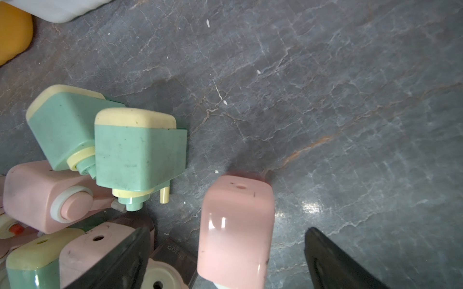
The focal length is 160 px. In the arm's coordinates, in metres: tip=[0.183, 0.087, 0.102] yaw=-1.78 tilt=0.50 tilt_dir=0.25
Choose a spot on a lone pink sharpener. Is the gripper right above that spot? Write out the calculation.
Lone pink sharpener: at (236, 225)
Where the gripper would land: (233, 222)
Error right in the image: about 0.002 m
Error up in the image: about -0.002 m
Image right, in the arm's axes = (cos(yaw), sin(yaw)) = (cos(-1.78), sin(-1.78)) = (-0.208, -0.978)
Image up, in the arm's axes = (-sin(yaw), cos(yaw)) = (0.978, -0.208)
Move = error right * image right + error up * image up = 0.002 * (-0.208, -0.978) + (-0.002) * (0.978, -0.208) = (-0.002, -0.002) m
Goal = tip + move = (0.183, 0.087) + (-0.002, -0.002) = (0.181, 0.085) m
Length of the move = sqrt((-0.002)^2 + (-0.002)^2) = 0.003 m
Lined up (within 0.02 m)? 0.003 < 0.02, so yes
